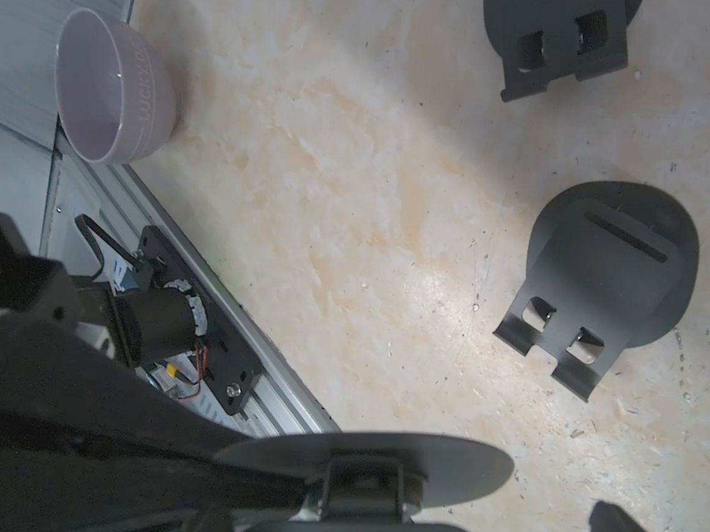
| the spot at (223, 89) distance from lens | 386 mm |
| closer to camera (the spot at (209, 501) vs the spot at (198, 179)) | The spot at (209, 501) |
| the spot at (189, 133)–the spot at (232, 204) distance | 84 mm |
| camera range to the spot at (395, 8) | 268 mm |
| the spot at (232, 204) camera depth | 401 mm |
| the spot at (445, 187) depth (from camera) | 262 mm |
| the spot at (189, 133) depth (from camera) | 427 mm |
